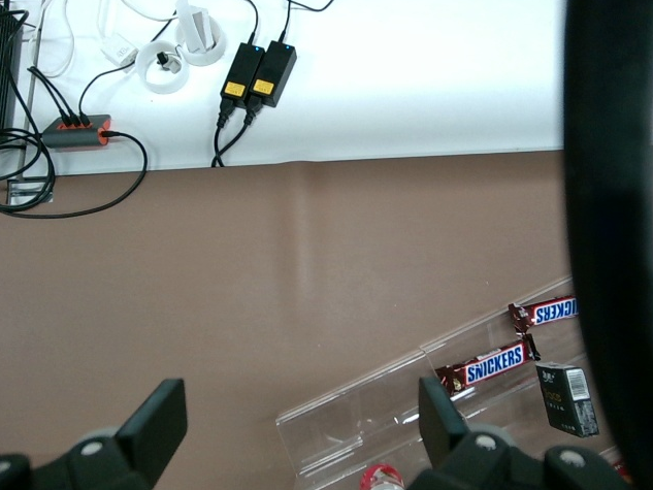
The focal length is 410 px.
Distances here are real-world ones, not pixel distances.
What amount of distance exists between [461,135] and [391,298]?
0.297 metres

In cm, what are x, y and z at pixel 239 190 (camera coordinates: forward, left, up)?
(65.2, 13.8, 8.7)

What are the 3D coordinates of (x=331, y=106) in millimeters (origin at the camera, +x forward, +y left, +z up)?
(671, -9, 228)

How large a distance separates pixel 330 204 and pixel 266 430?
1.096 feet

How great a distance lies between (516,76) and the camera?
0.671 meters

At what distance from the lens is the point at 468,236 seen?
0.615 meters

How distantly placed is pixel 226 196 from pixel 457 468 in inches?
23.71

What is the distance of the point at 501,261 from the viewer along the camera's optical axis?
60.0 cm

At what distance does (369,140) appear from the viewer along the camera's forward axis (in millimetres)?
669

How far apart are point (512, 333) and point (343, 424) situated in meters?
0.262

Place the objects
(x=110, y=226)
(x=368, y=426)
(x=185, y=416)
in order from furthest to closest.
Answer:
(x=110, y=226) → (x=368, y=426) → (x=185, y=416)

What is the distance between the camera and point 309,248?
61.4 centimetres

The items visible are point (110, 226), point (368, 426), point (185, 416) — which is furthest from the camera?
point (110, 226)

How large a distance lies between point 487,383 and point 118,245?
1.840 feet

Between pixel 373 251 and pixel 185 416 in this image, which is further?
pixel 373 251

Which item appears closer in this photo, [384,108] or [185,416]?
[185,416]

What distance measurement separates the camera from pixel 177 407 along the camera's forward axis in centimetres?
13.3

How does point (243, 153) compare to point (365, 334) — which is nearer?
point (365, 334)

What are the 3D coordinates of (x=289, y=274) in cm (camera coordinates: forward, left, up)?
(60.1, 5.4, -4.4)

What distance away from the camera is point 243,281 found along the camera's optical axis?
0.599m

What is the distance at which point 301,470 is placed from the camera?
1.759 feet

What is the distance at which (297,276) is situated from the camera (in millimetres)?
600

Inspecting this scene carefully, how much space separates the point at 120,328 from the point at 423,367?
429 mm
